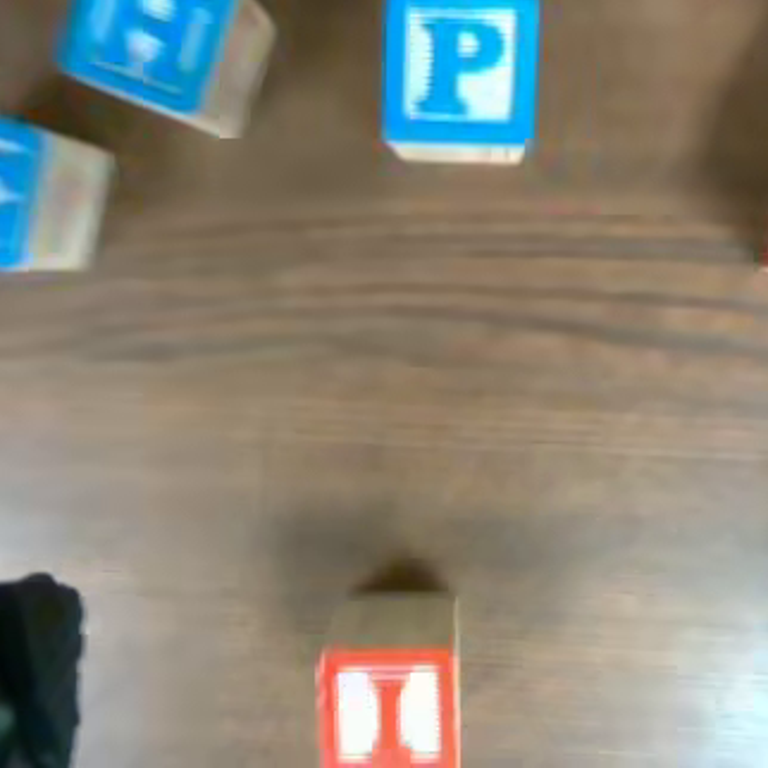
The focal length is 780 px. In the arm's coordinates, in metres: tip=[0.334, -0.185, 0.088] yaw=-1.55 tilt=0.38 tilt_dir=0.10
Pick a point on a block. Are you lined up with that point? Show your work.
Block: at (170, 29)
Spot straight below the gripper: (457, 445)
Offset right in the picture: about -0.059 m
Offset up in the picture: about 0.091 m
Picture right, in the arm's axes = (cos(yaw), sin(yaw)) = (cos(-1.55), sin(-1.55)) = (0.021, -1.000)
Picture up, in the arm's axes = (-sin(yaw), cos(yaw)) = (1.000, 0.021)
Move = offset right * picture right + offset up * picture up = -0.059 * (0.021, -1.000) + 0.091 * (1.000, 0.021) = (0.090, 0.061) m
Target = tip + move = (0.334, -0.185) + (0.090, 0.061) = (0.424, -0.124) m
Distance to move = sqrt(0.090^2 + 0.061^2) = 0.109 m
Lined up (within 0.02 m)? 0.109 >= 0.02, so no
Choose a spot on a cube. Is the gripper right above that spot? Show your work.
Cube: at (1, 184)
Spot straight below the gripper: (457, 445)
Offset right in the picture: about -0.096 m
Offset up in the picture: about 0.060 m
Picture right, in the arm's axes = (cos(yaw), sin(yaw)) = (cos(-1.55), sin(-1.55)) = (0.021, -1.000)
Picture up, in the arm's axes = (-sin(yaw), cos(yaw)) = (1.000, 0.021)
Move = offset right * picture right + offset up * picture up = -0.096 * (0.021, -1.000) + 0.060 * (1.000, 0.021) = (0.058, 0.097) m
Target = tip + move = (0.334, -0.185) + (0.058, 0.097) = (0.392, -0.088) m
Distance to move = sqrt(0.058^2 + 0.097^2) = 0.113 m
Lined up (within 0.02 m)? 0.113 >= 0.02, so no
